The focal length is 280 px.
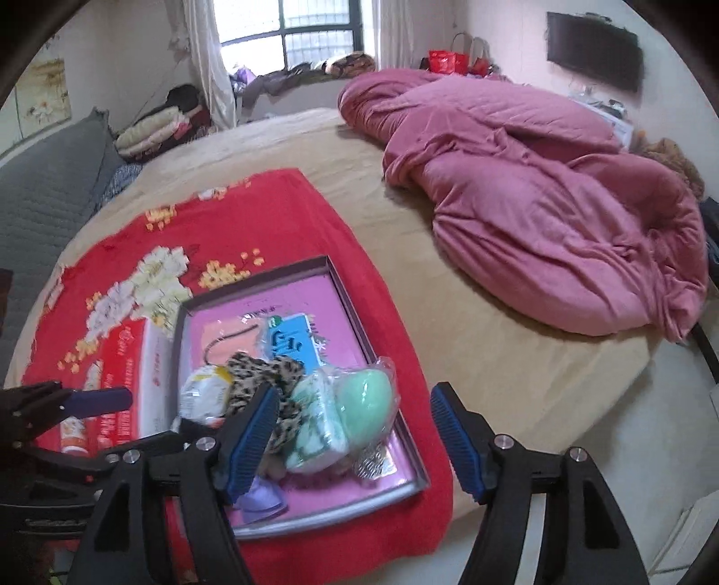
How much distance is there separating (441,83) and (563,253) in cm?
73.7

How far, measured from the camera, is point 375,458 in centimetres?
20.6

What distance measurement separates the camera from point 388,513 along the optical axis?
0.196 metres

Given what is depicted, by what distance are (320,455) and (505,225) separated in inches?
13.05

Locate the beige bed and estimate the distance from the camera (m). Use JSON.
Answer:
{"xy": [472, 342], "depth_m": 0.307}

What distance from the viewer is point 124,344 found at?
22.5 cm

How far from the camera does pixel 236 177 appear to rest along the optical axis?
700 mm

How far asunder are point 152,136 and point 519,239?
82.50 inches

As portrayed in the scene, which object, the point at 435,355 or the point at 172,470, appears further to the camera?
the point at 435,355

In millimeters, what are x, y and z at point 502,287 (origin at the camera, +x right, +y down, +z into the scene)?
(187, -35, 319)

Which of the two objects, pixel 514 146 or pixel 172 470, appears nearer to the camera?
pixel 172 470

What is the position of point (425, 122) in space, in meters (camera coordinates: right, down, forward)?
(0.157, -0.441, 0.506)

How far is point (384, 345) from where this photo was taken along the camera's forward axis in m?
0.295

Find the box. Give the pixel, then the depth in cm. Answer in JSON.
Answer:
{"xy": [360, 333], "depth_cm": 29.8}

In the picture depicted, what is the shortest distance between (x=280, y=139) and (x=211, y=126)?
1.395 meters

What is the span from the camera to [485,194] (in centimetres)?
32.0

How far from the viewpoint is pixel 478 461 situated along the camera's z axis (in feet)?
0.232

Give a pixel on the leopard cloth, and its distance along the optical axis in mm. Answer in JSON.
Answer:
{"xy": [270, 374], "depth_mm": 204}

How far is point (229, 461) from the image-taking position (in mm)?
70

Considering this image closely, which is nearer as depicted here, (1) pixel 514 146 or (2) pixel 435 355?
(2) pixel 435 355
